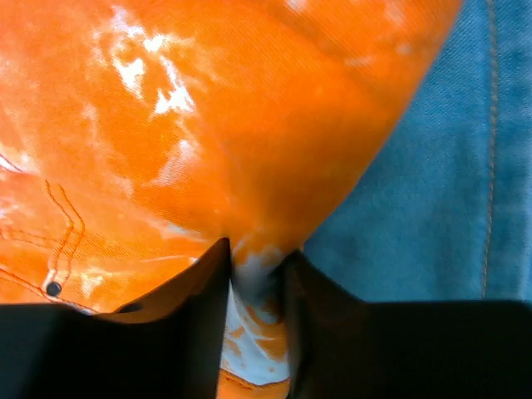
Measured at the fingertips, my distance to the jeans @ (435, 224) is 7.4cm.
